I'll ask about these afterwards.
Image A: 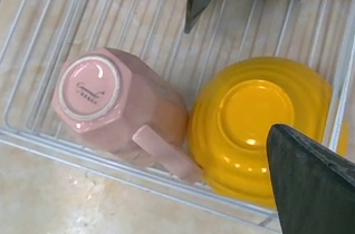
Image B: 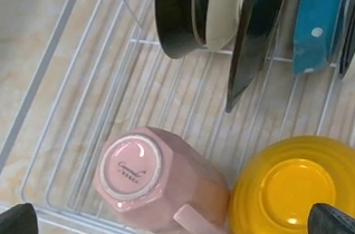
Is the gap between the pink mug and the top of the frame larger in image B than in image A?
Yes
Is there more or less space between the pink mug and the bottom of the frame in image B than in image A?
Less
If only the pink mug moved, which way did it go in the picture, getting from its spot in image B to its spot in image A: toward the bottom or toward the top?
Toward the top
